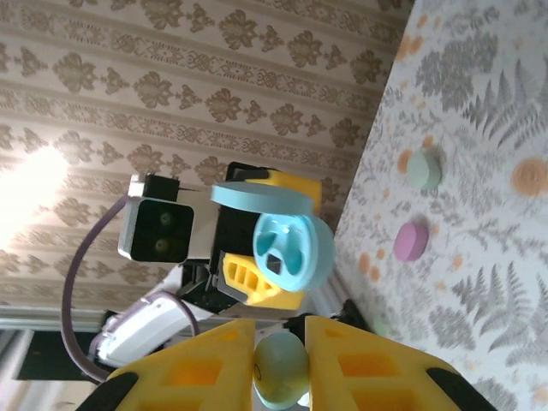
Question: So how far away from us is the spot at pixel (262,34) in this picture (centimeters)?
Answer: I'd say 63.3 centimeters.

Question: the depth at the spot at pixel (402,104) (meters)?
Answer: The depth is 0.581 meters.

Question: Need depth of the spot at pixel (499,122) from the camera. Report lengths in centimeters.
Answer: Its depth is about 39.2 centimeters.

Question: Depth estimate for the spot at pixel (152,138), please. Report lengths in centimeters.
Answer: Somewhere near 67.3 centimeters.

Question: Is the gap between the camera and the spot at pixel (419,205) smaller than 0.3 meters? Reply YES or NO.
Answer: NO

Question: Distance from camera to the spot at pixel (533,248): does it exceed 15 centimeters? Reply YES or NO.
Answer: YES

